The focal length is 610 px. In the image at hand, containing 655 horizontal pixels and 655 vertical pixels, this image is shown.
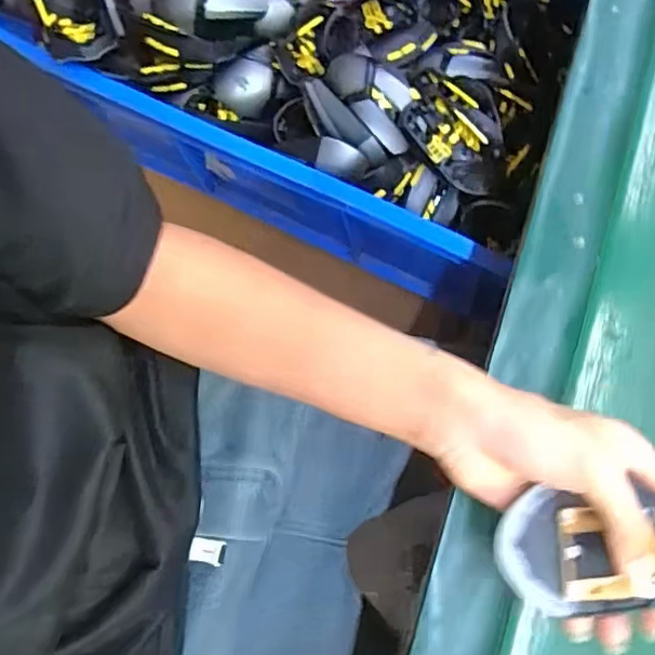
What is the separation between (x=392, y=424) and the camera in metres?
0.32

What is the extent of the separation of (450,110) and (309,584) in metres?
0.47

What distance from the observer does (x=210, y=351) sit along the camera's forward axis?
1.192 ft

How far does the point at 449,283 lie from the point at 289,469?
292mm

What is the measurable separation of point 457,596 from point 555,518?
0.10 metres

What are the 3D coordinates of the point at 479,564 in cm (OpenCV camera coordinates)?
(9.3, 14.5, 35.1)

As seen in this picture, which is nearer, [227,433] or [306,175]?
[227,433]

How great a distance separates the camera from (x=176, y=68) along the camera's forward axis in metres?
0.68

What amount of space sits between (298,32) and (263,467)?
1.672 ft

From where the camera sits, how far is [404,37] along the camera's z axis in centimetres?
69.2

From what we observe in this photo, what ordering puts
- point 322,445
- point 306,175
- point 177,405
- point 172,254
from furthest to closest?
point 306,175, point 322,445, point 177,405, point 172,254

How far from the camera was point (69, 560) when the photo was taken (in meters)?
0.35

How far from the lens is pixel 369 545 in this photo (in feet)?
3.33

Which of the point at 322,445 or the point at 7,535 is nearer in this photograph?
the point at 7,535

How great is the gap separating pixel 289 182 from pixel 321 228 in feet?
0.39

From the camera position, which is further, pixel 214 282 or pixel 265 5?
pixel 265 5

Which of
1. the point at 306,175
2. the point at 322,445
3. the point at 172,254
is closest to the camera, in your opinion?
the point at 172,254

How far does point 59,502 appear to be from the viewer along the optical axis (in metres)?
0.34

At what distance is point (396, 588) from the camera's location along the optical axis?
0.98 meters

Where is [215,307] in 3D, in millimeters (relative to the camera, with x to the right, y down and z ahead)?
(-59, -10, 350)

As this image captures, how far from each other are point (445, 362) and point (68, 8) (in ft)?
2.05

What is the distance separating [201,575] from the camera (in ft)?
1.33

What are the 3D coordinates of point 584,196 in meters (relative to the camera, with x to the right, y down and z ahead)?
(0.175, -0.089, 0.398)
